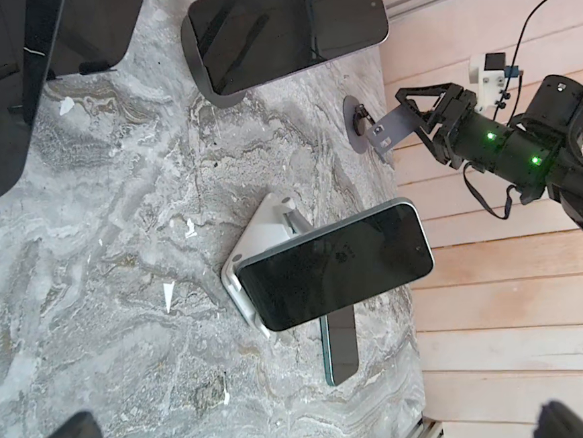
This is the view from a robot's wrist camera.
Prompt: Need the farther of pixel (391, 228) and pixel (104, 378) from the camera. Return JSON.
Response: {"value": "pixel (391, 228)"}

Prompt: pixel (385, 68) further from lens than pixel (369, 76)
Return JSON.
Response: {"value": true}

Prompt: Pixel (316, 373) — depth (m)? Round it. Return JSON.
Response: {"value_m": 0.48}

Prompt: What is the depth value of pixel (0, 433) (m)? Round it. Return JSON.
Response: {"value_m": 0.23}

